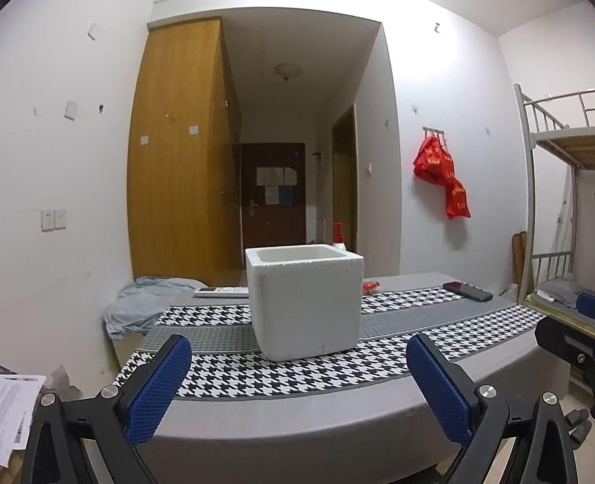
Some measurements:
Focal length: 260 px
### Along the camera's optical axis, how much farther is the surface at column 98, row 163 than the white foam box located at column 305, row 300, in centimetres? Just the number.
71.8

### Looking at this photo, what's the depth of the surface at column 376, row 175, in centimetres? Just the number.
201.7

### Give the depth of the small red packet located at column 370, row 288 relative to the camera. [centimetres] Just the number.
70.1

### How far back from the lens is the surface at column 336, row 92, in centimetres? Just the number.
281.8

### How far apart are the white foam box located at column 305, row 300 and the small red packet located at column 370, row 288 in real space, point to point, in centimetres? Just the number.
37.6

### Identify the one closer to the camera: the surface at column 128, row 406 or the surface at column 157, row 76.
surface at column 128, row 406

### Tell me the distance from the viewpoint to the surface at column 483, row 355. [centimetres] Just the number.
33.5

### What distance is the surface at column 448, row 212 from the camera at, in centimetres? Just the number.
164.8

